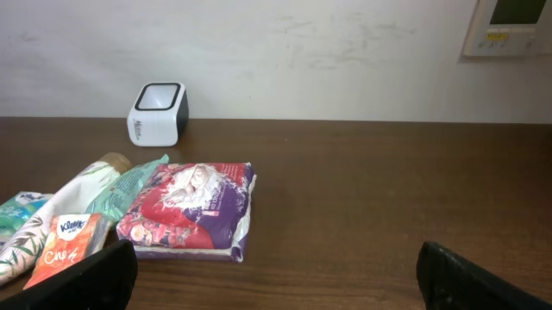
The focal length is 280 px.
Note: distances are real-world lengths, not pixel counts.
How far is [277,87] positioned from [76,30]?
42.6 cm

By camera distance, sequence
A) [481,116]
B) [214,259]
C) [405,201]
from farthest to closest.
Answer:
[481,116]
[405,201]
[214,259]

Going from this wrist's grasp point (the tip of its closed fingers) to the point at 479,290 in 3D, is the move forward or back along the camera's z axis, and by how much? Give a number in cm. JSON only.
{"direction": "back", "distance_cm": 2.9}

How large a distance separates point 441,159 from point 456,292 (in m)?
0.472

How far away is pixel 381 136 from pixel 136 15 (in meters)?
0.539

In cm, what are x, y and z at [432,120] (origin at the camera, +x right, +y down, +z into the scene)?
(35.6, -7.6, 62.4)

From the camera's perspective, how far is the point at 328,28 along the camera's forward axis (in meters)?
0.541

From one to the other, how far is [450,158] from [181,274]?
46.3 cm

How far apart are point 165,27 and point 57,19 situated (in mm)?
218

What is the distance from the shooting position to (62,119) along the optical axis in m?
0.647

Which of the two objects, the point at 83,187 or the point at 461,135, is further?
the point at 461,135

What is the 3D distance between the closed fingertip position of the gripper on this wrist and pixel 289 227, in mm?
254

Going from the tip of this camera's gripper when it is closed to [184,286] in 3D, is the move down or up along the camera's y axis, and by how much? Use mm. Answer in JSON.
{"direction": "down", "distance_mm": 95}

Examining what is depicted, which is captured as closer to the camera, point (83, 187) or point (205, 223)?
point (205, 223)

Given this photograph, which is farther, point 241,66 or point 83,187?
point 241,66

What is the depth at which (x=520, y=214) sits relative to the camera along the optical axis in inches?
14.16

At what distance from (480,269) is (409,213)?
318mm

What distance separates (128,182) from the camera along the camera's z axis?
1.085 ft

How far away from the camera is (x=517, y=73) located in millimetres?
566

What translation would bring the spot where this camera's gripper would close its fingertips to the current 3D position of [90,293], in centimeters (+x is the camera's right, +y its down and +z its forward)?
(-4.8, 0.2, -2.1)

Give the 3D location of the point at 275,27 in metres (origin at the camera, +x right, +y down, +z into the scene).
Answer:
(0.004, -0.246, 0.544)

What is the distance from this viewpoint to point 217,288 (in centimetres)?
27.2

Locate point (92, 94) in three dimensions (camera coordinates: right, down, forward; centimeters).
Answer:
(-41.1, -13.6, 63.1)

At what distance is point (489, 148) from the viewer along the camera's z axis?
20.24 inches

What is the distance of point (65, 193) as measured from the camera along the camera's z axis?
0.320 m

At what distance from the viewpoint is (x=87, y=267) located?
0.241ft

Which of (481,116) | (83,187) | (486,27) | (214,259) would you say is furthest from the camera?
(481,116)
